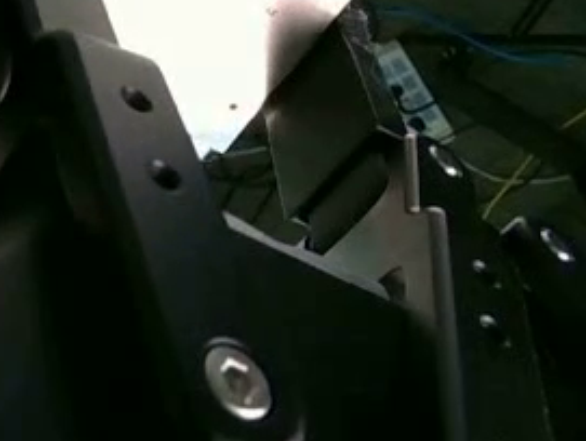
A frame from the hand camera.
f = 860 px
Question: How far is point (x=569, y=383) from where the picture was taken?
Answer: Approximately 12.5 centimeters.

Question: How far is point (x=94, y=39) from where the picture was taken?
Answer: Approximately 9.1 centimeters.

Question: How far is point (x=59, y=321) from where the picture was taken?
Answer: Approximately 7.4 centimeters.

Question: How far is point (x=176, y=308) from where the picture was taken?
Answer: Approximately 7.0 centimeters.

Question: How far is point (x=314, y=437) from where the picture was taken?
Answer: Approximately 8.2 centimeters.

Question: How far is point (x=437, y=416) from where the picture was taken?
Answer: Approximately 8.7 centimeters.

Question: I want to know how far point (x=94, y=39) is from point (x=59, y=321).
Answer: Approximately 3.4 centimeters.

